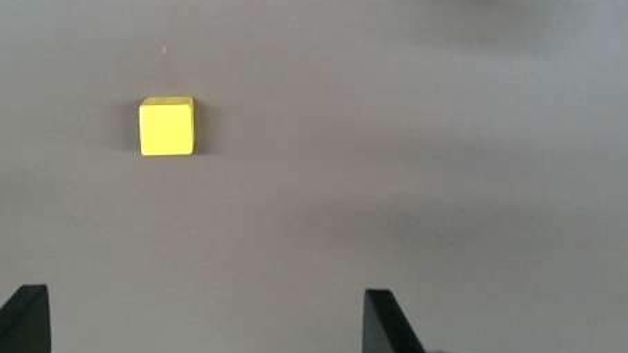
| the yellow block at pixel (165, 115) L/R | left |
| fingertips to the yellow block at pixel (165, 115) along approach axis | 14 inches |
